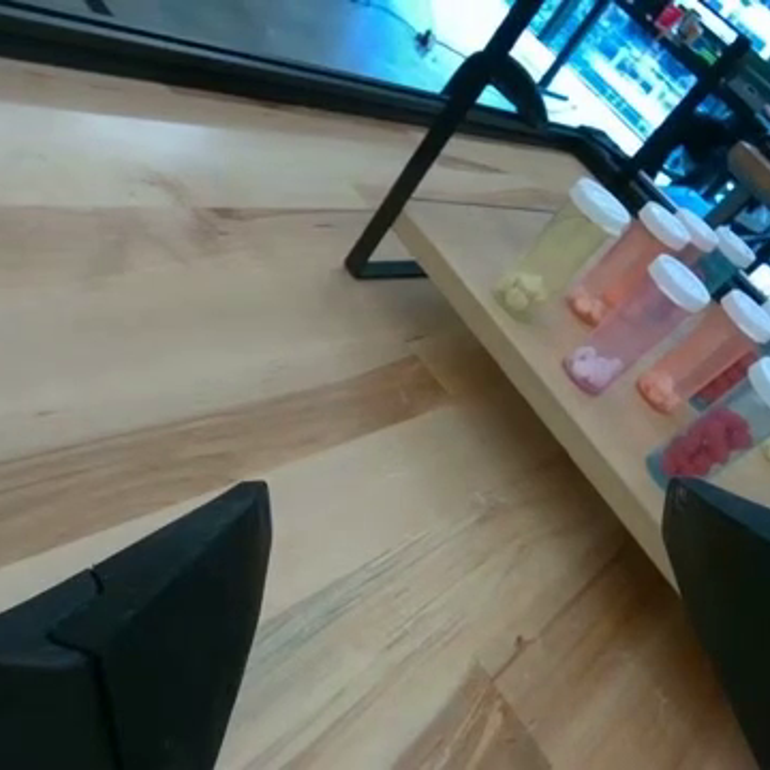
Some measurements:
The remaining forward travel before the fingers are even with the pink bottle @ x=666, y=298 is 170 mm.
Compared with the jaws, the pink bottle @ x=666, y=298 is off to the right.
